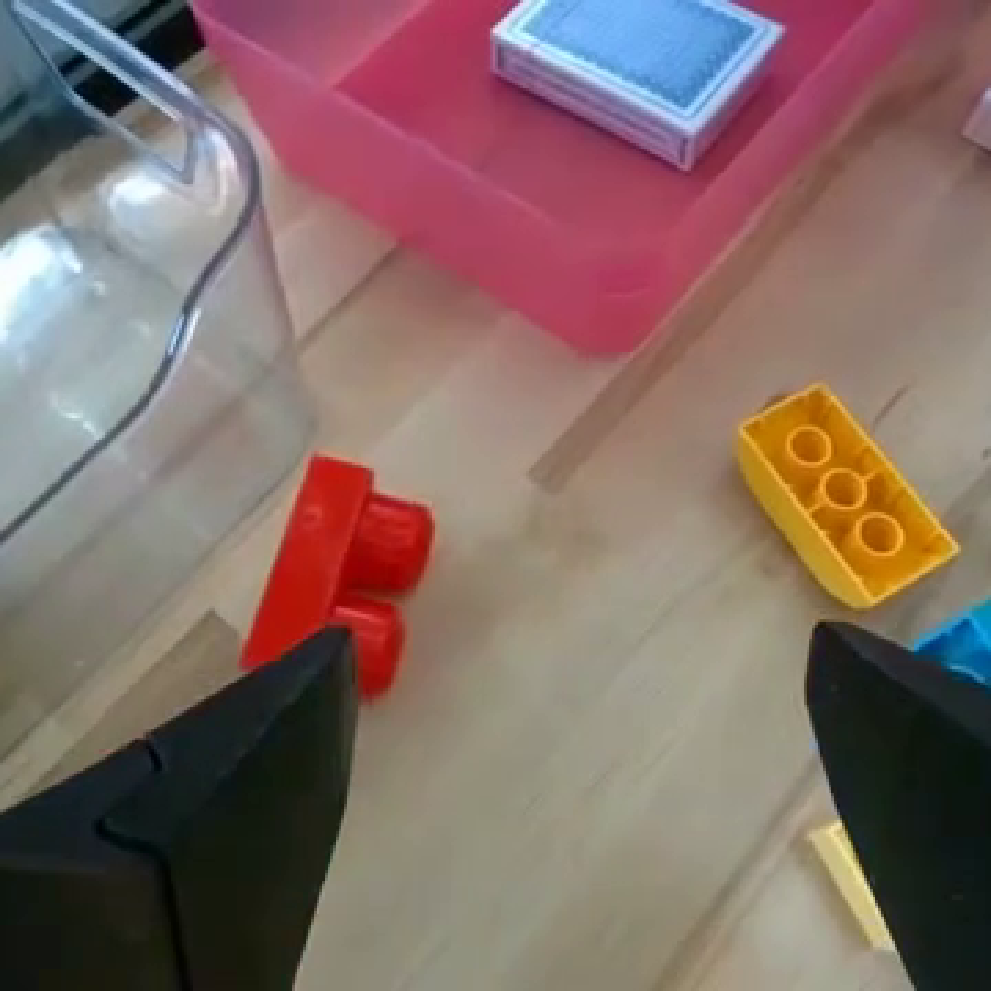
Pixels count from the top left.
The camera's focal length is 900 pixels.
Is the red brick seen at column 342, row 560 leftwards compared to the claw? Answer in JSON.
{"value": true}
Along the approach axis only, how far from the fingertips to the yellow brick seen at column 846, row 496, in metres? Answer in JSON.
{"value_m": 0.150}
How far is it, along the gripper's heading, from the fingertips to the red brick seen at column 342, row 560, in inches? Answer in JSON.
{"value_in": 5.0}
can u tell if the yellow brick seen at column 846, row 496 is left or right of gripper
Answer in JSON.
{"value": "right"}
